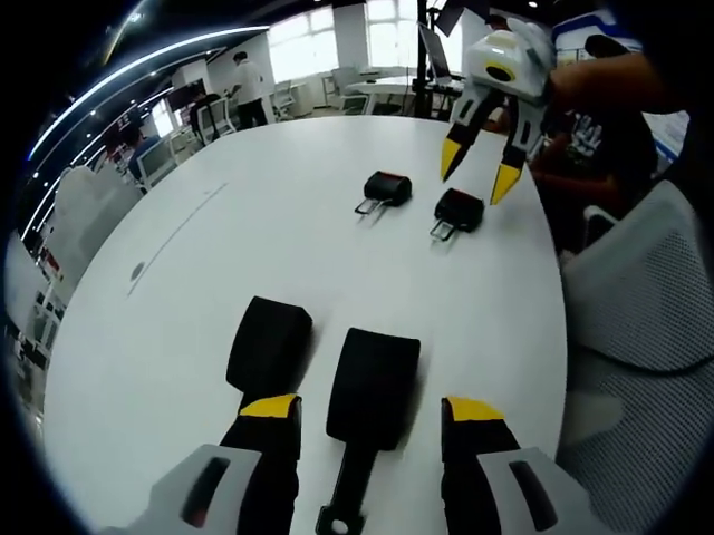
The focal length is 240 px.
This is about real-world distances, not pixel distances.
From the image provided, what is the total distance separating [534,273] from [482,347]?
106mm

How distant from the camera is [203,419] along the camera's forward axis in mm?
135

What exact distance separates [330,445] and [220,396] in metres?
0.10

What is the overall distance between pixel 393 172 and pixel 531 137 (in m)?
0.20

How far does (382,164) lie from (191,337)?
13.56 inches

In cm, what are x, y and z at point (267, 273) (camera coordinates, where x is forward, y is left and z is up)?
(21.8, 9.9, 1.2)

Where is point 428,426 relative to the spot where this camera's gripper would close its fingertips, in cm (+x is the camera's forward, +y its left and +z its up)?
(1.7, -3.6, -3.4)

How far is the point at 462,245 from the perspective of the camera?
0.727 feet

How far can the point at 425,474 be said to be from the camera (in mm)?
112

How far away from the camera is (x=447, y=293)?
0.625 ft

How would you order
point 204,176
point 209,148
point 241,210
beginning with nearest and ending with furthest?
point 241,210, point 204,176, point 209,148

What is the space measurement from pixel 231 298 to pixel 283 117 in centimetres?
381.5

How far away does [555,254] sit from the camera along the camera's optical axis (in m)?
0.21

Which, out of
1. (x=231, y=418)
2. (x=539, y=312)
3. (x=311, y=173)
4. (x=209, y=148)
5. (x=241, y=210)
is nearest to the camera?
(x=231, y=418)

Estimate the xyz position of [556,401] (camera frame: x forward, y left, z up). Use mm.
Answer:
(124, -146, -90)

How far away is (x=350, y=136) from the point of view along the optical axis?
0.43 m

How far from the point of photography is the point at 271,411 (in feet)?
0.26

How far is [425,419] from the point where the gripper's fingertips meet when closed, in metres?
0.05

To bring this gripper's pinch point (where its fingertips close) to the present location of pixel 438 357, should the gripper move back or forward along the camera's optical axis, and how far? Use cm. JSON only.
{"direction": "forward", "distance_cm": 4.5}

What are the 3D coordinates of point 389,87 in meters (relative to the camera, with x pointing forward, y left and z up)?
(1.417, -0.179, 1.605)

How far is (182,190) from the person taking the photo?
402 mm

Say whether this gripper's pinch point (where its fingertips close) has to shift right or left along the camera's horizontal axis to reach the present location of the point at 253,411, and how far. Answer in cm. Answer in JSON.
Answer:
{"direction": "left", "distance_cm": 5.0}

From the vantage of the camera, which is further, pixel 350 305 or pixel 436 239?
pixel 436 239

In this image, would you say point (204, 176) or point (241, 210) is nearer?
point (241, 210)

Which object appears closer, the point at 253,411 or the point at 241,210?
the point at 253,411

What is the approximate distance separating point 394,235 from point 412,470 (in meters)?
0.21

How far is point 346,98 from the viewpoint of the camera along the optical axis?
1772mm
